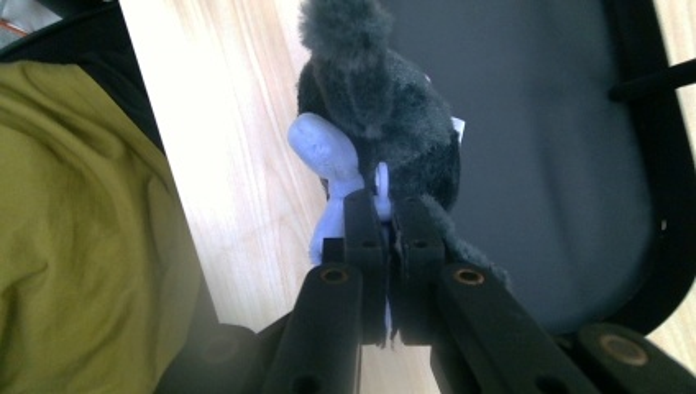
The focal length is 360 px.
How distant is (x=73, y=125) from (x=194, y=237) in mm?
166

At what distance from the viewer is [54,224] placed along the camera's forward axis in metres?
0.286

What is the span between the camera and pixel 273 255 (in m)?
0.261

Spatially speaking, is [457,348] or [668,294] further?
[668,294]

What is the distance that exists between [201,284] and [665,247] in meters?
0.357

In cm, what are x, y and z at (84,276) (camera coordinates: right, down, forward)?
(-22.3, 6.8, 30.1)

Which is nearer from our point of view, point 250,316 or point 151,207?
point 250,316

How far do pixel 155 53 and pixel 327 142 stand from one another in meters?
0.214

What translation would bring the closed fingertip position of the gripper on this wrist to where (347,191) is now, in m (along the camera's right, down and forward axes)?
(-0.009, -0.008, 0.006)

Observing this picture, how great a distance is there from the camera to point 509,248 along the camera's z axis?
0.795ft

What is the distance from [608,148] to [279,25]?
23.1cm

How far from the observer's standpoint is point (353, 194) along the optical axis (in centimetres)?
11.5

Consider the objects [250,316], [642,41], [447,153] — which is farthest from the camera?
[250,316]

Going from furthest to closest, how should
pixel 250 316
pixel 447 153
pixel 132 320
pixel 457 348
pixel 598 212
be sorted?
pixel 132 320 > pixel 250 316 > pixel 598 212 > pixel 447 153 > pixel 457 348

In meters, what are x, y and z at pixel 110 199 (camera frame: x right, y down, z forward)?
(-0.207, 0.003, 0.310)

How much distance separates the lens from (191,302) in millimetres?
331

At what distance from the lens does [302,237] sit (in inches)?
10.13

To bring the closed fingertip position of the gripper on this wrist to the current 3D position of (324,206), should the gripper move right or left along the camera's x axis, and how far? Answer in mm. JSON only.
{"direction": "left", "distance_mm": 25}

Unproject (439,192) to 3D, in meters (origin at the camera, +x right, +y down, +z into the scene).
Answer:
(0.034, -0.001, 0.132)

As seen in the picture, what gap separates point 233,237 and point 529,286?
0.694 feet

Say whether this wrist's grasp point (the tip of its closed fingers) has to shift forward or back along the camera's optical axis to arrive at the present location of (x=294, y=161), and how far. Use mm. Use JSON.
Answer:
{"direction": "forward", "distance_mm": 139}

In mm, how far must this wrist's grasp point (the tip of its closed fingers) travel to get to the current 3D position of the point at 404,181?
19

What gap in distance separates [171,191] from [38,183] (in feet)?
0.316

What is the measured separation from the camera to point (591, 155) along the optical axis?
0.230m

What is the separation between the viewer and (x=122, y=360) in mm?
325

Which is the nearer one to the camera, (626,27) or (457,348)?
(457,348)

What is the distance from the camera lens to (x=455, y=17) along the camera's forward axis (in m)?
0.230
